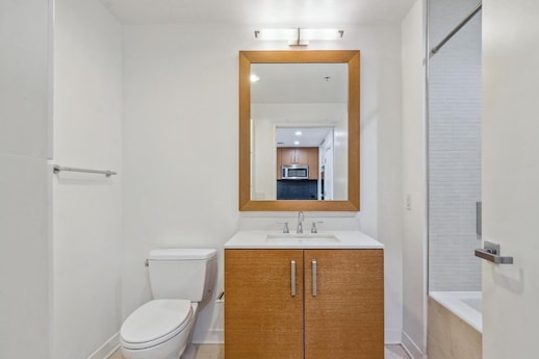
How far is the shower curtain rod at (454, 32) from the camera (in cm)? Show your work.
Opposite edges: (428, 56), (482, 5)
Physical span ≈ 40.9 cm
Span in the image = sqrt((482 - 428)^2 + (56 - 5)^2) = 74 px
Focal length ≈ 320 px
Distance from the camera = focal length * physical span / span in the image = 320 * 40.9 / 74 = 176.9 cm
